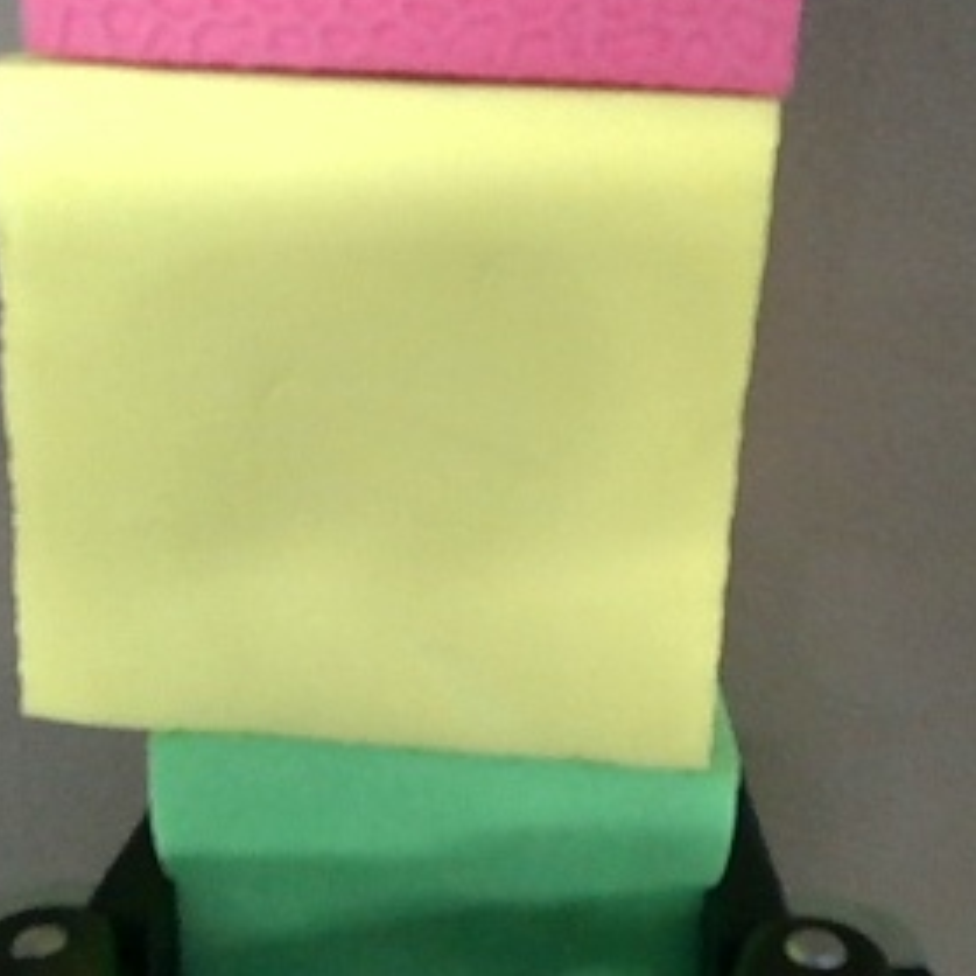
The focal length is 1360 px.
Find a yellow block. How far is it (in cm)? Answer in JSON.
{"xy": [376, 358], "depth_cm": 10.1}
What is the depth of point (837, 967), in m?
0.11
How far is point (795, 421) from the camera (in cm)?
17.1
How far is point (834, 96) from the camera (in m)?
0.16
